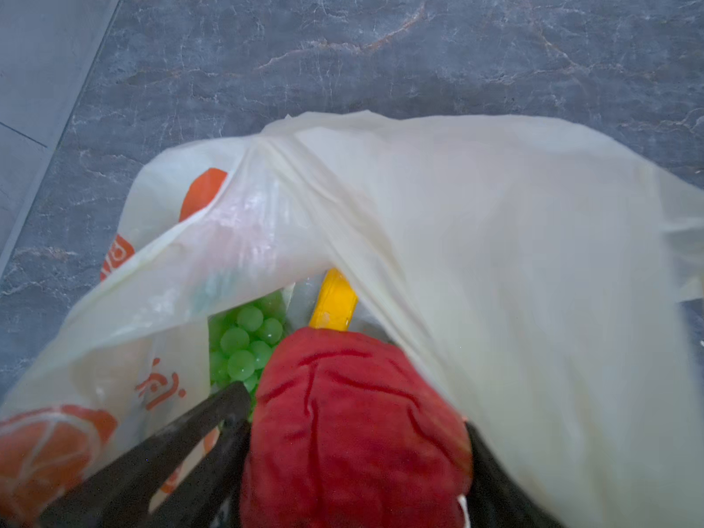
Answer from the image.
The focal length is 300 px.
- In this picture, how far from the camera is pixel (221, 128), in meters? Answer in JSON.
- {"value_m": 0.30}
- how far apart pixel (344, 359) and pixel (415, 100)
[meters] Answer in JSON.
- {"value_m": 0.27}
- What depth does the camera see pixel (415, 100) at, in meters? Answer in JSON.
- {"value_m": 0.28}
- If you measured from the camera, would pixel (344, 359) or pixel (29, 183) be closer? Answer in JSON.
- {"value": "pixel (344, 359)"}
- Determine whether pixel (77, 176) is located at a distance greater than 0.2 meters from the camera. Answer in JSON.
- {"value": true}
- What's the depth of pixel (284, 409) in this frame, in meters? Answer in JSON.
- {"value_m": 0.08}
